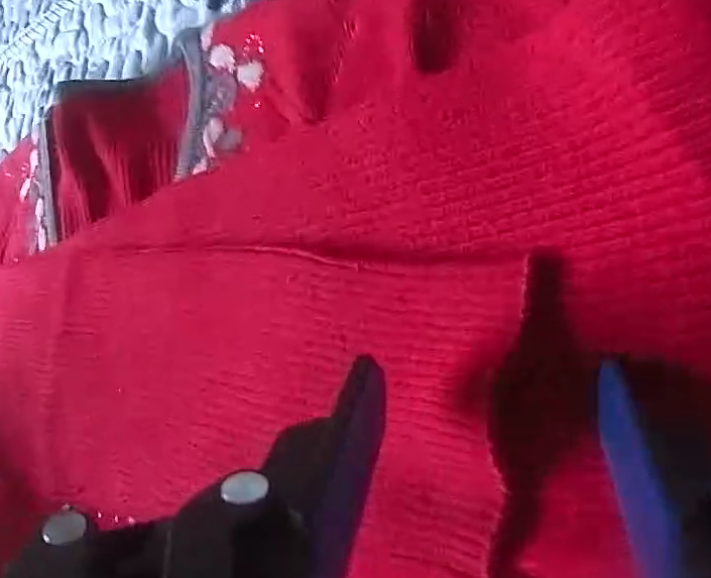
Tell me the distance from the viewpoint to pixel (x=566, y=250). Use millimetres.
124 millimetres
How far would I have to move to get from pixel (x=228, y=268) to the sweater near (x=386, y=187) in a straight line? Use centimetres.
6.2 centimetres
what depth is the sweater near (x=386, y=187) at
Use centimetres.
16.0 centimetres
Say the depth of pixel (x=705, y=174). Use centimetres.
10.3 centimetres
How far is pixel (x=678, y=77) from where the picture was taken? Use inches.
4.1 inches
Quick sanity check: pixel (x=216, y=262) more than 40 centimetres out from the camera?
no
